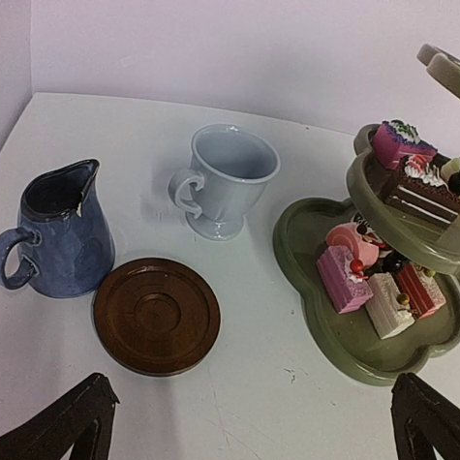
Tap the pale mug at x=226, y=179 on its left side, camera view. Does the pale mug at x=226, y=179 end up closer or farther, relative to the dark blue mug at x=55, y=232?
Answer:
farther
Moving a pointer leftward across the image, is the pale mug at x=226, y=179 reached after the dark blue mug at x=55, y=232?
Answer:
no
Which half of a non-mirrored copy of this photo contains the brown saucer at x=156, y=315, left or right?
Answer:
left
